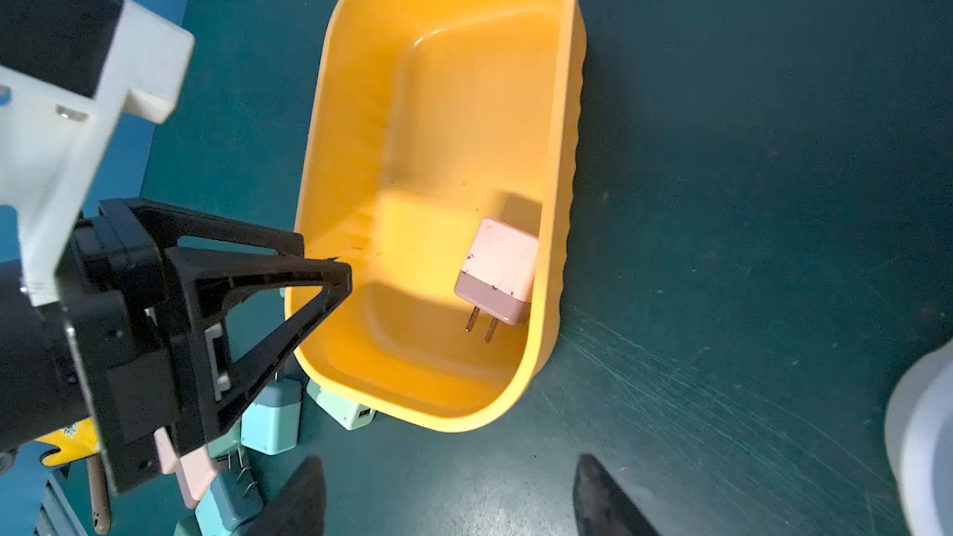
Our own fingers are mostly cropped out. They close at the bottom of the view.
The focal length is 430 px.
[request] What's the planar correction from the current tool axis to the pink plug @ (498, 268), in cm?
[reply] right: 2.7 centimeters, then down: 2.4 centimeters
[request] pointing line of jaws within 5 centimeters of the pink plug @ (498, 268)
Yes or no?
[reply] yes
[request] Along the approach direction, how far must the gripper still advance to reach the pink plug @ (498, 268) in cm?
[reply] 14.0 centimeters
